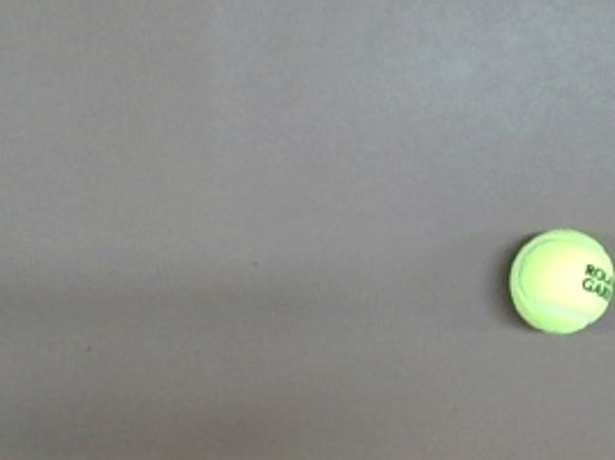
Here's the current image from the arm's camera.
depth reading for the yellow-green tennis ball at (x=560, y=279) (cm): 56.8
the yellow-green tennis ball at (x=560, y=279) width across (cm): 6.6
